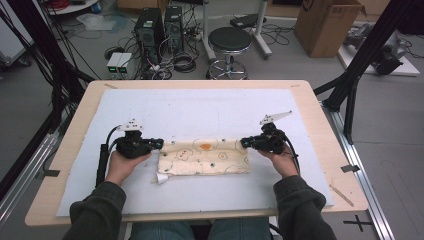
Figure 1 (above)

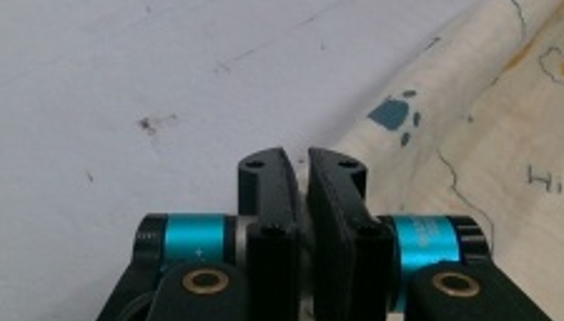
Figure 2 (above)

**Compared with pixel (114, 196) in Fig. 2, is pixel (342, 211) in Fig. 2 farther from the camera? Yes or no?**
no

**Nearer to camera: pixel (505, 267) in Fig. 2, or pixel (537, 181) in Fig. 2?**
pixel (505, 267) in Fig. 2

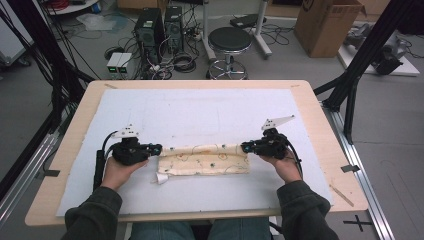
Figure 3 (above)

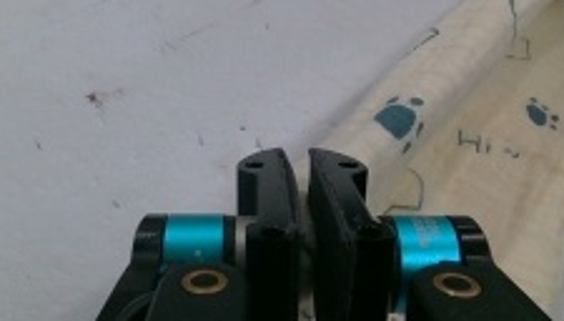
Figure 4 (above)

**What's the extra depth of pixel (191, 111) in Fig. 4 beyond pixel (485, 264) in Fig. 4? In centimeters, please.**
around 11.6 centimeters

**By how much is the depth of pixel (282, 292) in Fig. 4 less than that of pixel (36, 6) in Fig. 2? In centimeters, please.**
11.3 centimeters

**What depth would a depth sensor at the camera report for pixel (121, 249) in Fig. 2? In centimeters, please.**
around 14.6 centimeters

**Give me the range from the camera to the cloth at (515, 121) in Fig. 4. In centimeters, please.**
around 23.5 centimeters

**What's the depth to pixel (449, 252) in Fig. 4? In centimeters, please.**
around 8.2 centimeters

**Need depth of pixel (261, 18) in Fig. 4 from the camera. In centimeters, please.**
around 24.0 centimeters

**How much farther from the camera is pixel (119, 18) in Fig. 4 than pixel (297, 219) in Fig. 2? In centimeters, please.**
12.6 centimeters

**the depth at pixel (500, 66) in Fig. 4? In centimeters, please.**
around 25.8 centimeters

